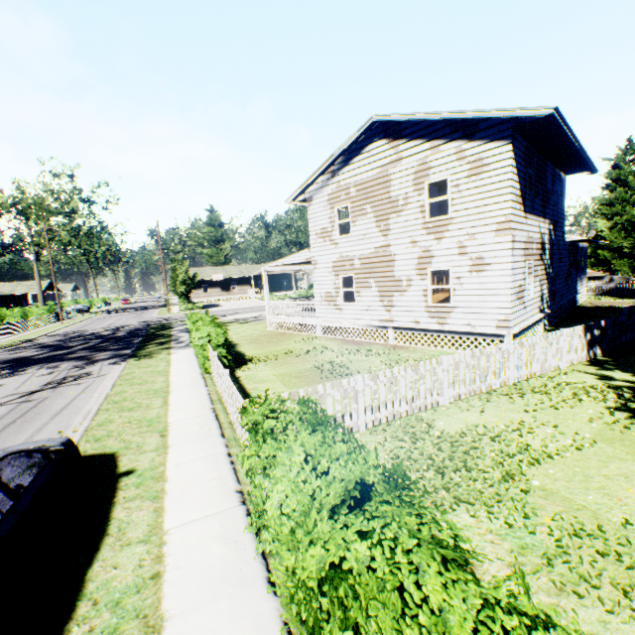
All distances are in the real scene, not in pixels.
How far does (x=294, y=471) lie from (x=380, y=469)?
33.1 inches

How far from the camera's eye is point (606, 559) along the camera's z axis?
372 centimetres

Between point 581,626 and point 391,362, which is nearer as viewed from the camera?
point 581,626

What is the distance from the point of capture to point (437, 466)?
5.62 m

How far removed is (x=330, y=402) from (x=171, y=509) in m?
3.34

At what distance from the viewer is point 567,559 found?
3.68 m

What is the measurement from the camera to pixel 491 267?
1168 cm

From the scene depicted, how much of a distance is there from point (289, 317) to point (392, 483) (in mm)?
18211

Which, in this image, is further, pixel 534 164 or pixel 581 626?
pixel 534 164

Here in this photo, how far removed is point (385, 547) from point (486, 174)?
1271cm

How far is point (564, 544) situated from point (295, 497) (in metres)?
3.70

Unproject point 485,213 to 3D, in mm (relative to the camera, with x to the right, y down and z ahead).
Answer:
(6125, -3776, 11562)

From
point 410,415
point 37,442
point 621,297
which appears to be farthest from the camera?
point 621,297

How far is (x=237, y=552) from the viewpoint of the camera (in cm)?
409

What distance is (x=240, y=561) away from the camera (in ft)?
13.0

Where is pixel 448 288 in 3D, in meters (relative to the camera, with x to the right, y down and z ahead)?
(5.44, -1.21, 13.13)

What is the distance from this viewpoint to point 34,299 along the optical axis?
3036 inches

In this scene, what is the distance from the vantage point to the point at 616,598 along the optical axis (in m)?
3.29

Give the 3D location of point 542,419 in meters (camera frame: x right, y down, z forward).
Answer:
(5.01, 2.27, 7.08)

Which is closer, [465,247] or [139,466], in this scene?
[139,466]

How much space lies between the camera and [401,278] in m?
14.4

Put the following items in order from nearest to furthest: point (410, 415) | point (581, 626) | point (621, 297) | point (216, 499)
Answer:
point (581, 626), point (216, 499), point (410, 415), point (621, 297)

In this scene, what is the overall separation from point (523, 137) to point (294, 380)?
12038 mm
